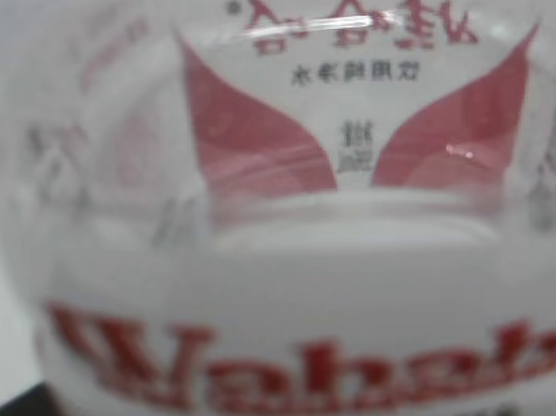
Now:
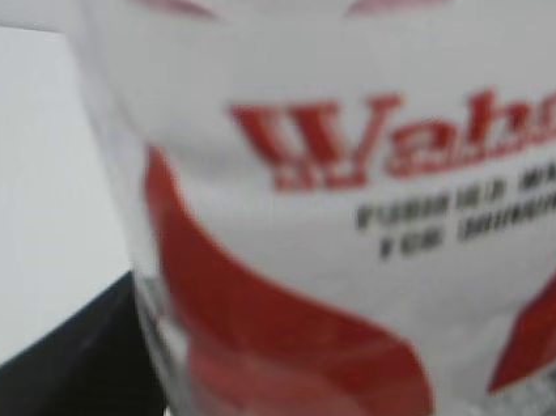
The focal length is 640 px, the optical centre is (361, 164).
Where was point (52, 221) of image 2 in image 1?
out of view
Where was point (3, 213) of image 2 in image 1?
out of view
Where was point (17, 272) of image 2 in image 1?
out of view
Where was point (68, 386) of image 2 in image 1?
on the gripper
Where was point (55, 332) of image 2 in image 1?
on the gripper
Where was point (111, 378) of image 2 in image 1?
on the gripper
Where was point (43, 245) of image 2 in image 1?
out of view
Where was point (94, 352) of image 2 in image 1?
on the gripper
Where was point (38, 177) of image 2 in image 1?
out of view
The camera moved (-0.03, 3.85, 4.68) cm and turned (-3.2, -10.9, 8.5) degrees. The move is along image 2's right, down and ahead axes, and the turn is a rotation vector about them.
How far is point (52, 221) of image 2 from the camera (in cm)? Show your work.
Match in image 1: out of view, so can't triangulate
Depth by eye ~ 25.7 cm
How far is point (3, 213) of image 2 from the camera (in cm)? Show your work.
Match in image 1: out of view, so can't triangulate
Depth by eye ~ 26.2 cm
